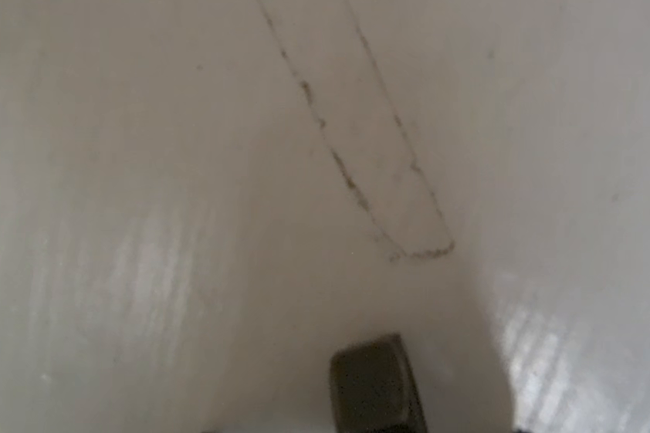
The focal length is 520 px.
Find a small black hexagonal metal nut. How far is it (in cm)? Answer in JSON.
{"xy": [374, 390], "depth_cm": 8.0}
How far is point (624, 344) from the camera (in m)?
0.094
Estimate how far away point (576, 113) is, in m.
0.082
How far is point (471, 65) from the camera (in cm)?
8.0
